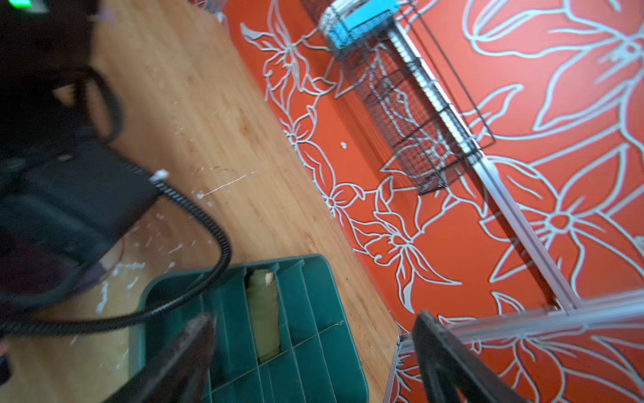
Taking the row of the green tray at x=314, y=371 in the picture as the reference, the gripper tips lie above it.
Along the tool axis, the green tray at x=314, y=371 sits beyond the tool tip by 13.8 centimetres.
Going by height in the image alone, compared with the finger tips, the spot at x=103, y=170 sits higher.
